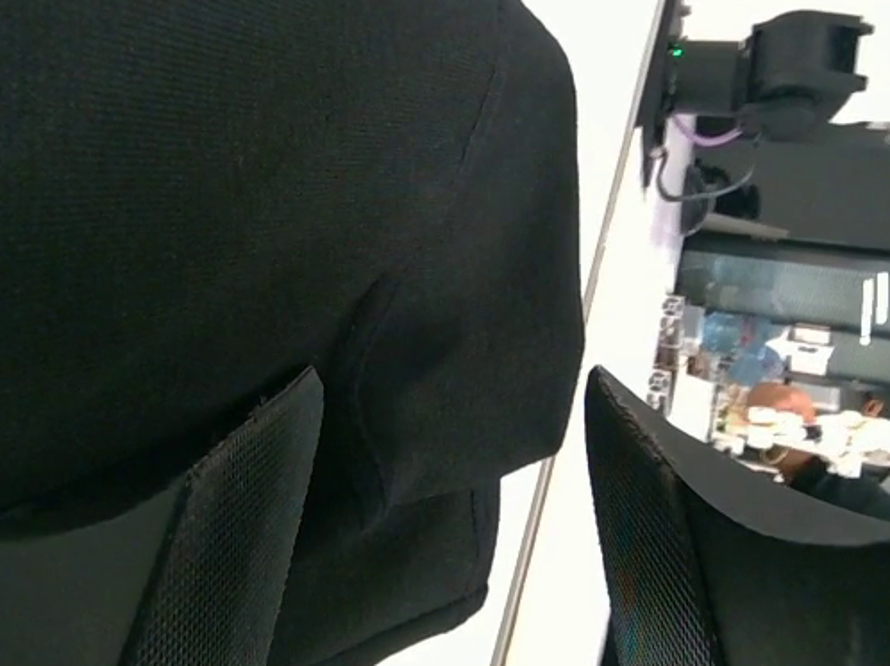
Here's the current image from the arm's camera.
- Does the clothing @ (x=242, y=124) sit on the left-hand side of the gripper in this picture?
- yes
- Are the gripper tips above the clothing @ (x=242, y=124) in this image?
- no
